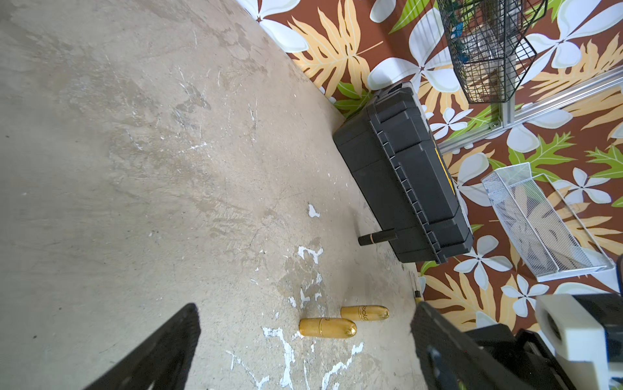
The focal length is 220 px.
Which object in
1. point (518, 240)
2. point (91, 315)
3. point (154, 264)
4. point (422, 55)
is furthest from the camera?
point (518, 240)

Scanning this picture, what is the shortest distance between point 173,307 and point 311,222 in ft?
0.710

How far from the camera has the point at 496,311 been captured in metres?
0.620

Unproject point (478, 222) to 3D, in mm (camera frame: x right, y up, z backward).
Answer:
(553, -94, -712)

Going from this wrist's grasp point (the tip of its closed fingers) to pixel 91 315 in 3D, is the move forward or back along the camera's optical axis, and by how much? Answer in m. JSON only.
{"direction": "forward", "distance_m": 0.046}

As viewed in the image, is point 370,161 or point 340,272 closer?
point 340,272

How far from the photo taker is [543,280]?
22.51 inches

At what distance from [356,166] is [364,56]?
0.256 metres

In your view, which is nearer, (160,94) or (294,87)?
(160,94)

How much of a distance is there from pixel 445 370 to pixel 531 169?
873 mm

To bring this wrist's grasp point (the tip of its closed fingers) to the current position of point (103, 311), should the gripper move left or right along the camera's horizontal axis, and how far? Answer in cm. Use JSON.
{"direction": "left", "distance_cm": 13.8}

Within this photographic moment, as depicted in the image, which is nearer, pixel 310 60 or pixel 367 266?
pixel 367 266

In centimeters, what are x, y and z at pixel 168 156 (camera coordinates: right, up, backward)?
(-13.6, 3.1, -21.0)

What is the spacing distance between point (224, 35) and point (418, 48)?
450mm

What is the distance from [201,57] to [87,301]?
267 mm

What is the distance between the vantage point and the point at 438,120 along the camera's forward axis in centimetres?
74.1

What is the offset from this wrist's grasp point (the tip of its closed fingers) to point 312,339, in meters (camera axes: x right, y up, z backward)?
(0.004, -0.128, -0.187)

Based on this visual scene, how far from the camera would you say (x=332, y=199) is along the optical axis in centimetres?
43.1

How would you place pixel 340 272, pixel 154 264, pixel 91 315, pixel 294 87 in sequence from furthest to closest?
pixel 294 87
pixel 340 272
pixel 154 264
pixel 91 315

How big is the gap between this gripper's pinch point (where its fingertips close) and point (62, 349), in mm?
154

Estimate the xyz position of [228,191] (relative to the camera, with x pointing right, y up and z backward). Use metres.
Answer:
(-0.092, 0.000, -0.251)

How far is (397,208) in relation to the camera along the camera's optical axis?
532 mm

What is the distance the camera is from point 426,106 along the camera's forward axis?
2.247ft

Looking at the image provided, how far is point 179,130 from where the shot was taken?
0.745 ft

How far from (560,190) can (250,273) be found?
0.858 m

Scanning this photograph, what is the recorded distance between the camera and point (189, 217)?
0.208m

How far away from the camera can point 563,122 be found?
25.78 inches
